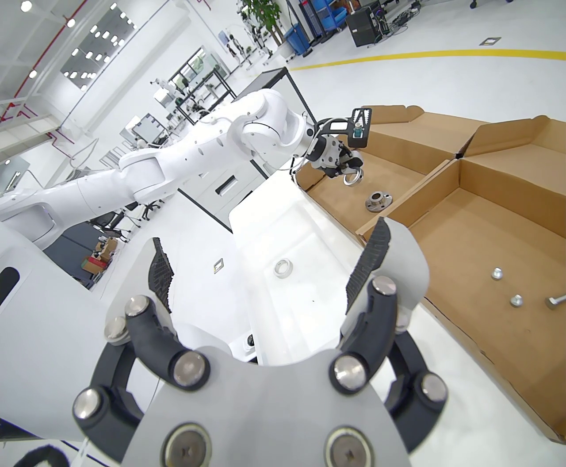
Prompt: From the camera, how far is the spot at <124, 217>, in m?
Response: Somewhere near 4.708 m.

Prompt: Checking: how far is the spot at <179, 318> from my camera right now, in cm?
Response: About 187.8 cm from the camera.

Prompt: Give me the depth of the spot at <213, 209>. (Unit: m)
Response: I'd estimate 1.121 m.

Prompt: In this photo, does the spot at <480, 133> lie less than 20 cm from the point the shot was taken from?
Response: No

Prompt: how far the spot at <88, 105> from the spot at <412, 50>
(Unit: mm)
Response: Straight line: 6259 mm.

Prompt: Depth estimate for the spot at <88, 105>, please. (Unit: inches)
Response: That's 182.7 in.

